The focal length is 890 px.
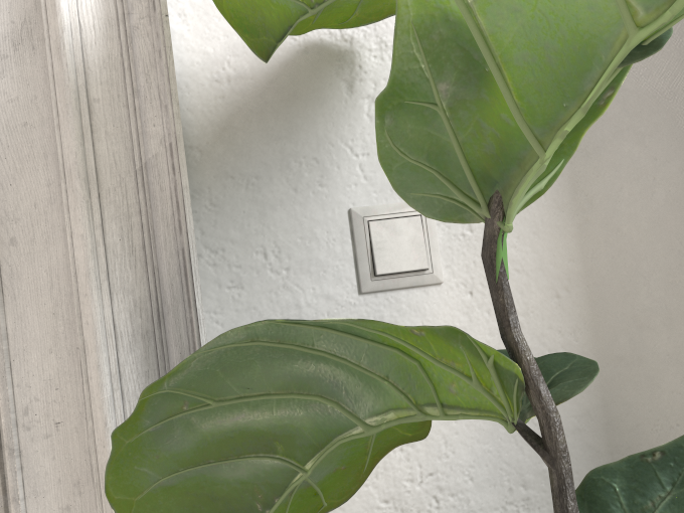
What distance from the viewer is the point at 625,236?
89 cm

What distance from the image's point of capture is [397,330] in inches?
20.1

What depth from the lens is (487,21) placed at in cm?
42

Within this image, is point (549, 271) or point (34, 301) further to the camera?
point (549, 271)

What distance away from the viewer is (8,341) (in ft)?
2.64

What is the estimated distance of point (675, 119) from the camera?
904mm

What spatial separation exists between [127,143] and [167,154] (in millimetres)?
48

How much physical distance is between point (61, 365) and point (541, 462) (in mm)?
455

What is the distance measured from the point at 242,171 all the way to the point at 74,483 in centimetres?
32

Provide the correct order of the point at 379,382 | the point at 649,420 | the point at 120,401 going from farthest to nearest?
the point at 649,420, the point at 120,401, the point at 379,382

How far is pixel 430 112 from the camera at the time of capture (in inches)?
18.4

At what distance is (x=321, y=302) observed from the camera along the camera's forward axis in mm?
823

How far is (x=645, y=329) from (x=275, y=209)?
1.24 ft

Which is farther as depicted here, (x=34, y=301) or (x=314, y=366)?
(x=34, y=301)

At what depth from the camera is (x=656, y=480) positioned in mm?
476

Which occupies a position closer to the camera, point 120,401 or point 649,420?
point 120,401

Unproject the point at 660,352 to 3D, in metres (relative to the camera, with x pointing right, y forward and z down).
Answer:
(0.31, 0.89, 0.09)

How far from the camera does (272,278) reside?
2.67ft

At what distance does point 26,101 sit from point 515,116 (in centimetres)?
53

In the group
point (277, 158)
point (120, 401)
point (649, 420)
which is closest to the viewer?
point (120, 401)

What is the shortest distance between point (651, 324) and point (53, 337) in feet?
1.87

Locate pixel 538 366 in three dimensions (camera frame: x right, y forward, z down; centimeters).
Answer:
(11, 51, 6)

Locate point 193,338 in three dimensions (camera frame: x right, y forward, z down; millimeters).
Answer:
(-128, 762, 70)
